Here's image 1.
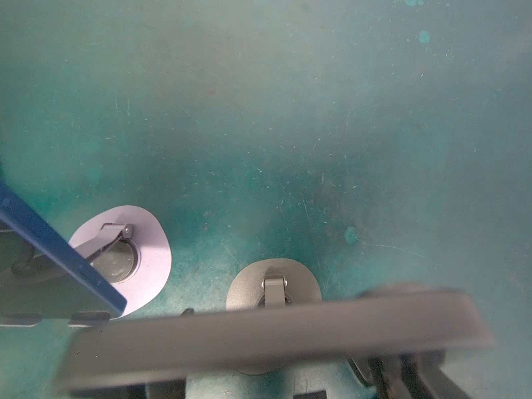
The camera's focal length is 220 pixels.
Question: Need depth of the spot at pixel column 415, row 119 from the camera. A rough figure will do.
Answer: 22 centimetres

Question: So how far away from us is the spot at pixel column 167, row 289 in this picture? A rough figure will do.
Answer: 20 centimetres

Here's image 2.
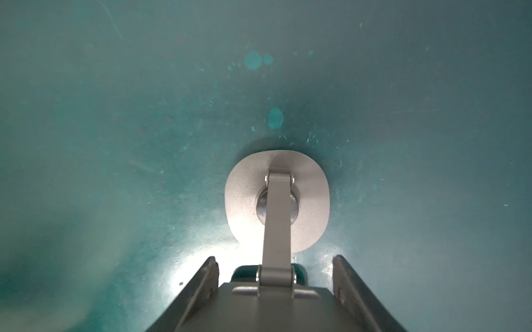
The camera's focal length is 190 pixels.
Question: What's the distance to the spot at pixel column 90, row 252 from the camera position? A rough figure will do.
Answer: 18 centimetres

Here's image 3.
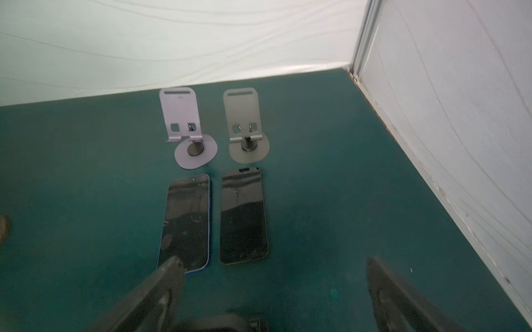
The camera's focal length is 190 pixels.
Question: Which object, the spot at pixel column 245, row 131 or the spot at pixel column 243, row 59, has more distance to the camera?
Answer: the spot at pixel column 243, row 59

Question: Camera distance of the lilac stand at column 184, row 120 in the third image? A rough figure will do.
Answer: 33 centimetres

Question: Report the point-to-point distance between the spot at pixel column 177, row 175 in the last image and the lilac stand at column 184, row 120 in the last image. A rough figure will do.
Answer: 10 centimetres

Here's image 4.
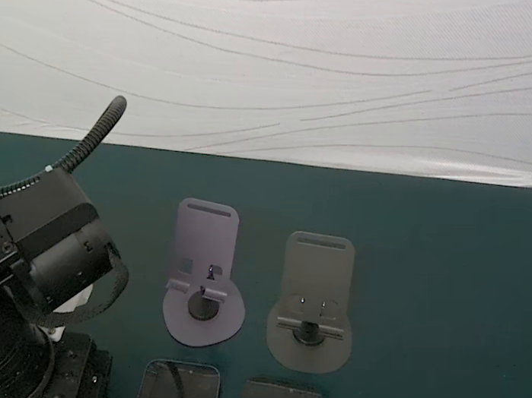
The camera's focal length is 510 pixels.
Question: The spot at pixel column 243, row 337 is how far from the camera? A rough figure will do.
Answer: 50 centimetres

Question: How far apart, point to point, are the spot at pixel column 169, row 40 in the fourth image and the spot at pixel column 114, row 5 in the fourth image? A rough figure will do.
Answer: 8 centimetres

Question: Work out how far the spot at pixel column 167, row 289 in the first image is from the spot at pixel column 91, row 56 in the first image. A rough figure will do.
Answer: 22 centimetres

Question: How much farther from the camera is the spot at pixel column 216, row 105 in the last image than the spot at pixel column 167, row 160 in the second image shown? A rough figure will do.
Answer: 52 centimetres

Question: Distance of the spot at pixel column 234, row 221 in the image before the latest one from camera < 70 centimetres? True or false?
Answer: true

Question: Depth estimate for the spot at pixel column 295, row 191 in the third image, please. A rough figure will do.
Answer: 33 centimetres

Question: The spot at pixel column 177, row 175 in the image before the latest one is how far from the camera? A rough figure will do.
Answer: 35 centimetres

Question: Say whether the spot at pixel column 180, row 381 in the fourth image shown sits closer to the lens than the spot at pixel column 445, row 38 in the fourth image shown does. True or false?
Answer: true

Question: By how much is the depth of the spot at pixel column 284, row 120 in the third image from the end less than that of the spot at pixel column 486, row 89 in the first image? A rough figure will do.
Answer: 7 centimetres

